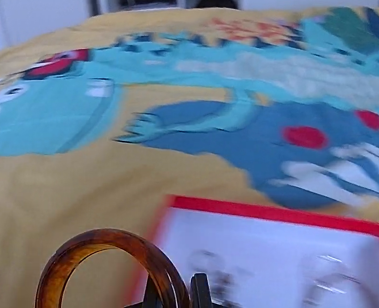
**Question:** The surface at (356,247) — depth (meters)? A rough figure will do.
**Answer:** Roughly 0.23 meters

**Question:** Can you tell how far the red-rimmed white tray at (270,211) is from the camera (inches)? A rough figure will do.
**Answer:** Roughly 9 inches

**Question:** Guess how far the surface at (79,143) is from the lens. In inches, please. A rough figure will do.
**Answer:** Roughly 15 inches

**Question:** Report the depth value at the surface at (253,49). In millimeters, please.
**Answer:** Roughly 640 millimeters

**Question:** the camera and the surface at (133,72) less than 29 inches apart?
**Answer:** Yes

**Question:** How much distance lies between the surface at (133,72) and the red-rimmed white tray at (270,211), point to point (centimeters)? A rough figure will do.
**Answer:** Roughly 43 centimeters

